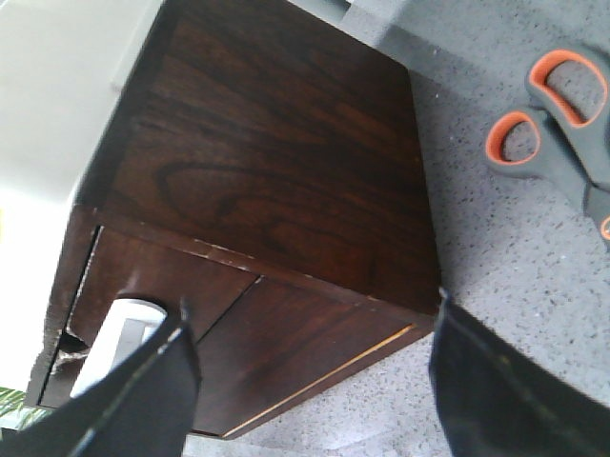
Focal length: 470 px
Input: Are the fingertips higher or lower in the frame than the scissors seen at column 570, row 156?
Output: The fingertips are lower in the frame.
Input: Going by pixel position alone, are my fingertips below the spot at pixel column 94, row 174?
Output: Yes.
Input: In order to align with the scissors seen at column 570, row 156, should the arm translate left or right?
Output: Hmm, right.
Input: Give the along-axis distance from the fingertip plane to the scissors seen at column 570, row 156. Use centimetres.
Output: 12.1 cm along the approach axis.
